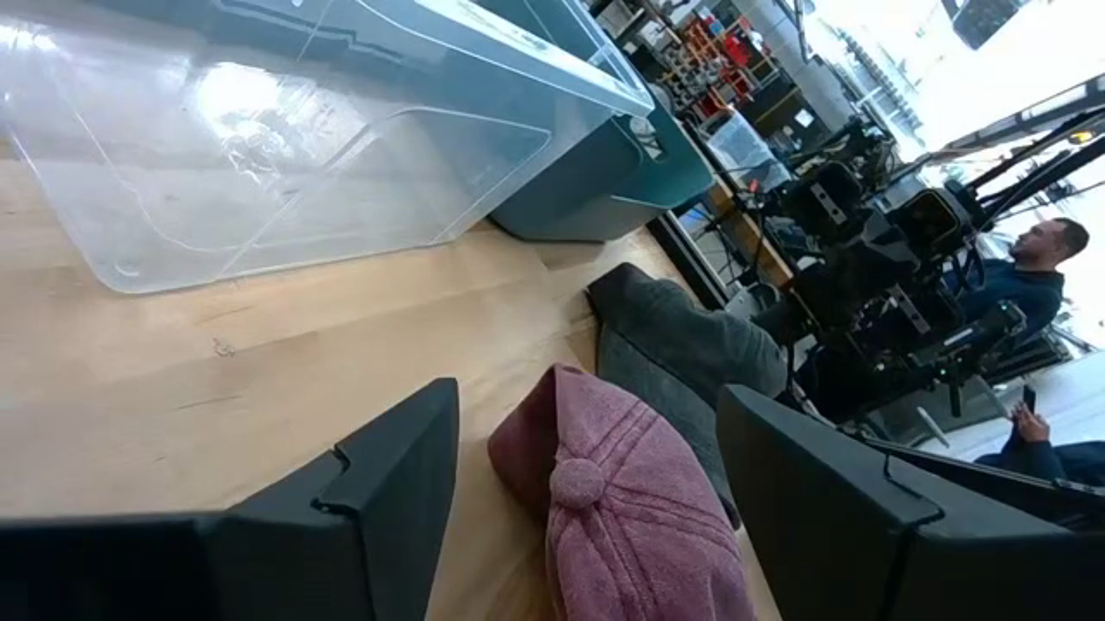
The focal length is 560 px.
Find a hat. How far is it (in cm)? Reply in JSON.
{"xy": [593, 459], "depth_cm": 19.5}
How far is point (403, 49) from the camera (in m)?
0.16
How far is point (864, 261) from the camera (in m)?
0.53
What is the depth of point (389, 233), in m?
0.30
